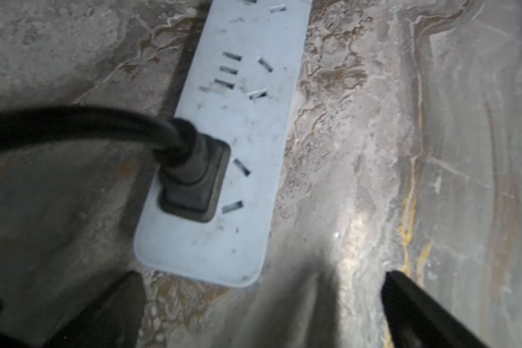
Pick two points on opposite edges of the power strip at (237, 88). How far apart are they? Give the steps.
Actual size ≈ 4.4 cm
Edge pixels: (187, 77), (291, 100)
Size in the image = √((291 − 187)² + (100 − 77)²) = 107 px
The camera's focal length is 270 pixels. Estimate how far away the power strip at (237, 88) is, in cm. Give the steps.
Distance = focal length × actual size ÷ size in the image = 270 × 4.4 ÷ 107 = 11.1 cm
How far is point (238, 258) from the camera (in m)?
0.093
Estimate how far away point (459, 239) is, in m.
0.131
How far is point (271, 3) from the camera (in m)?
0.128
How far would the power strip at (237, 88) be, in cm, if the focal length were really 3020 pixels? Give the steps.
Distance = focal length × actual size ÷ size in the image = 3020 × 4.4 ÷ 107 = 124.2 cm
